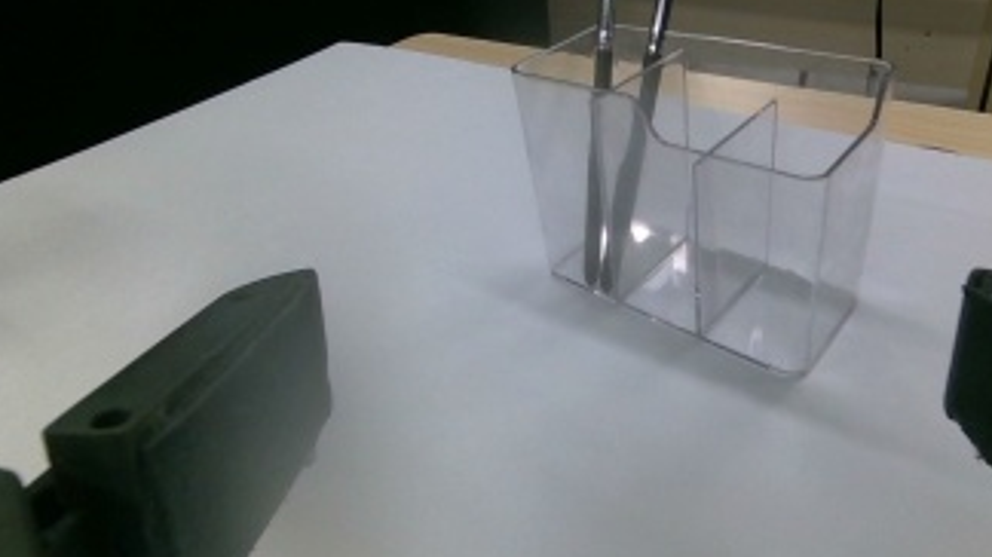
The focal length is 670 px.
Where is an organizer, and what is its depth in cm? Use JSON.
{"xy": [705, 166], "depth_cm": 21.5}
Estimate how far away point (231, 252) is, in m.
0.364
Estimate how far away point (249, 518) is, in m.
0.069
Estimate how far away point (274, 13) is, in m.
0.921
